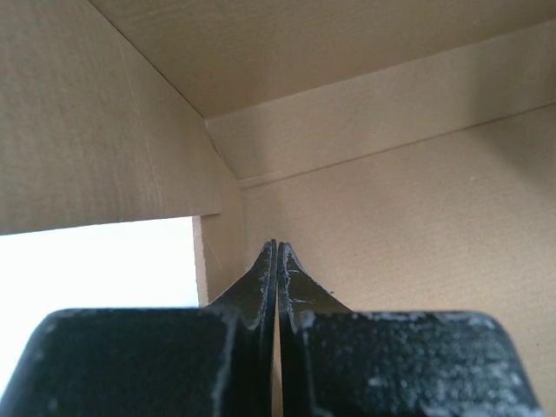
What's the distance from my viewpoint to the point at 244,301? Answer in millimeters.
Looks like 84 mm.

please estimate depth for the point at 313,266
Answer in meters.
0.205 m or so.

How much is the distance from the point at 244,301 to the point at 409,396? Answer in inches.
I'd say 2.3 in.

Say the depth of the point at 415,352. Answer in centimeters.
It's 3.3 cm away.

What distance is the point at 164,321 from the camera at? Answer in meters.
I'd estimate 0.035 m.

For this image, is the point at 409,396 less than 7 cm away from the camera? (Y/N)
Y

